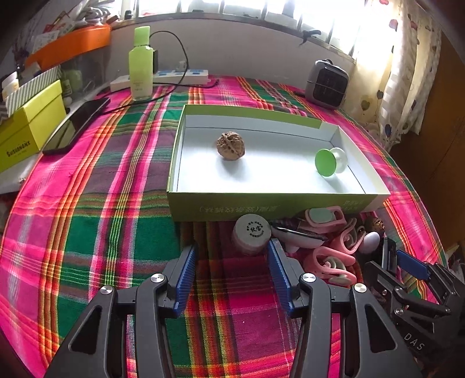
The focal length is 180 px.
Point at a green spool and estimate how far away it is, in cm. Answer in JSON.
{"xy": [330, 162], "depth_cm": 18.5}
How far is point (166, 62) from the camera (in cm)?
43.4
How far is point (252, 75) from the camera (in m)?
0.52
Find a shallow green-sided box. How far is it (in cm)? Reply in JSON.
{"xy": [270, 205], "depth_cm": 13.0}
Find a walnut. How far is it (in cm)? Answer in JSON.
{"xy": [230, 145], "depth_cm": 17.2}
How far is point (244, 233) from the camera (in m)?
0.12
